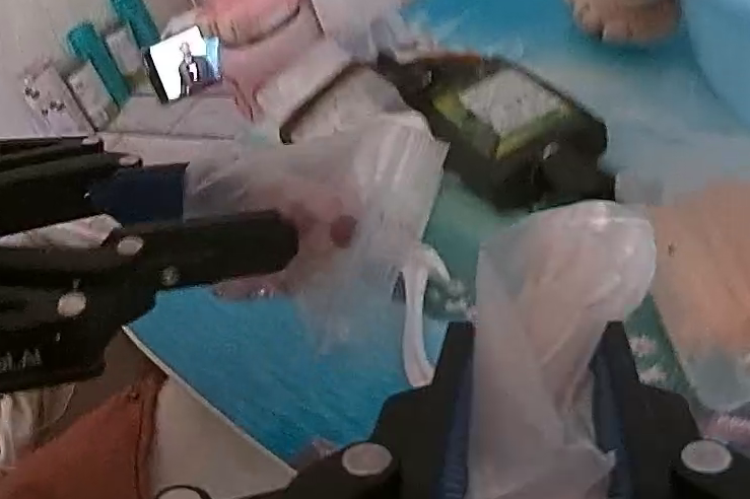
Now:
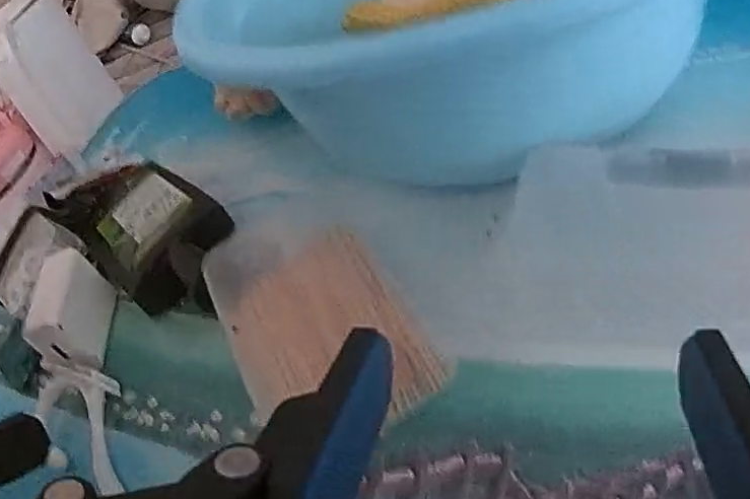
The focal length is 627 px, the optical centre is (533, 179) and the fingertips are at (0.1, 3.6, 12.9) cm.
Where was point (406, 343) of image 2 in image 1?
out of view
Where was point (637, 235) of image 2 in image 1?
out of view
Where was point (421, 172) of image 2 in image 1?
out of view
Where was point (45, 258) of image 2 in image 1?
[375, 116]
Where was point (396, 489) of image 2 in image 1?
out of view
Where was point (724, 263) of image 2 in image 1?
out of view
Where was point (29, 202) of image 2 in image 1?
[355, 55]
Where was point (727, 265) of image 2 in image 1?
out of view
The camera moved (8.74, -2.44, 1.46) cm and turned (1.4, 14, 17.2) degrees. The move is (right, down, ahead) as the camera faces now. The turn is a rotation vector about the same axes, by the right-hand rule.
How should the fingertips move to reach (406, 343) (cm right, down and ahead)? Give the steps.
Same point in image 1: out of view, so can't triangulate
Depth: about 17.7 cm
Right of the camera: about -3.7 cm
Down from the camera: about 4.8 cm
From the fingertips = (right, down, depth) - fingertips = (-3.7, 4.8, 17.7) - (0.1, 3.6, 12.9) = (-3.8, 1.2, 4.8) cm
Would closing now pinch that exact spot? no
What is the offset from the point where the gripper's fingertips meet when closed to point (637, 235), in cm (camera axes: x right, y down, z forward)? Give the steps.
Same point in image 1: out of view, so can't triangulate
Depth: about 16.3 cm
Right of the camera = (x - centre x) * depth / focal length = (637 - 533) * 16.3 / 627 = 2.7 cm
Down from the camera = (y - centre y) * depth / focal length = (235 - 179) * 16.3 / 627 = 1.5 cm
From the fingertips = (right, down, depth) - fingertips = (2.7, 1.5, 16.3) - (0.1, 3.6, 12.9) = (2.6, -2.1, 3.4) cm
Would closing now pinch that exact spot? no
